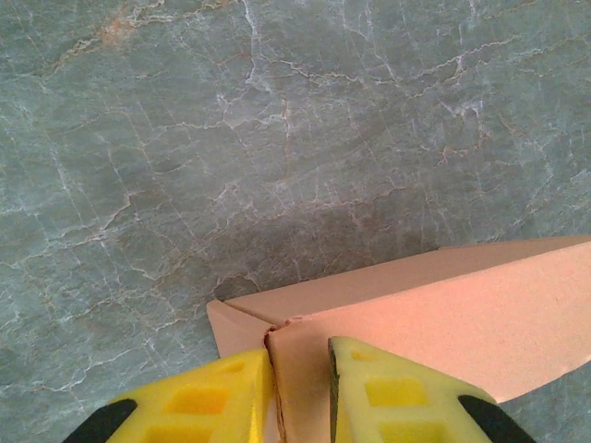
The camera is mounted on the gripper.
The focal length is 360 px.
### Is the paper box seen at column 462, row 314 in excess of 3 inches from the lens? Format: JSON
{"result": true}

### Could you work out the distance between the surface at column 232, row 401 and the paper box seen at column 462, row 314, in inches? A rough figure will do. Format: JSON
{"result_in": 3}

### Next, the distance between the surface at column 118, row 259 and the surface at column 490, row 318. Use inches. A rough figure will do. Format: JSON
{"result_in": 6}

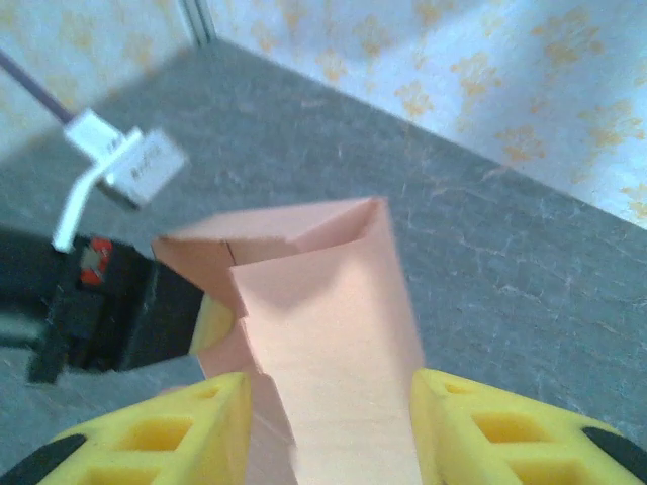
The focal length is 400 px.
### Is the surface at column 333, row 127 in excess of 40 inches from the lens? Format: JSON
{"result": false}

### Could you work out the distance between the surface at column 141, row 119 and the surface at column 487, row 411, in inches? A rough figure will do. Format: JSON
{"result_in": 25}

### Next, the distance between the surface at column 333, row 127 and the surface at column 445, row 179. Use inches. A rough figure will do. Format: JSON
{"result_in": 7}

